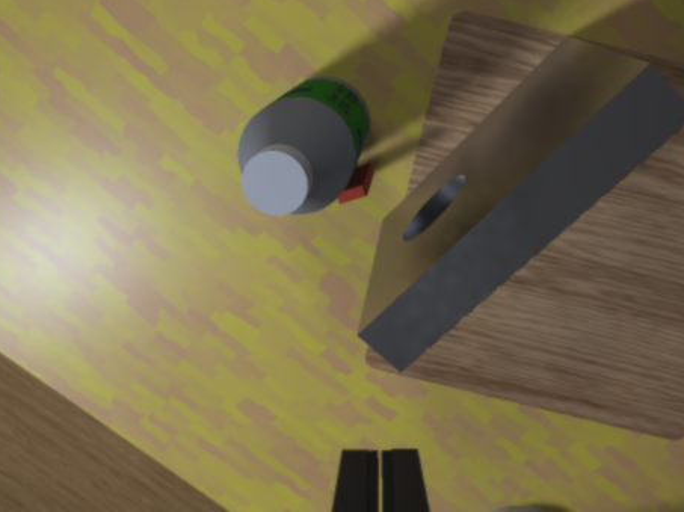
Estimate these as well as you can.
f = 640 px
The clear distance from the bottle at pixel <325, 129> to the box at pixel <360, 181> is 5 millimetres.
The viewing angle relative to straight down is 24°.
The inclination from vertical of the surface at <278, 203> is 90°.
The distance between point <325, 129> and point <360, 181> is 79 millimetres.
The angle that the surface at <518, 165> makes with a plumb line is 0°.
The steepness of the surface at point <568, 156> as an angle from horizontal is 0°.
